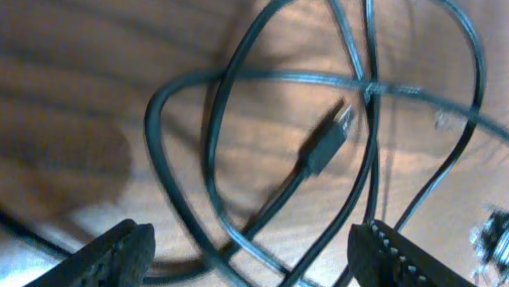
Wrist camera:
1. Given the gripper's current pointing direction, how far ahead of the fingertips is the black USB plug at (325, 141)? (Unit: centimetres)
about 7.4 cm
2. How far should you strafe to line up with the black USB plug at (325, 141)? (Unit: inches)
right by 1.5 in
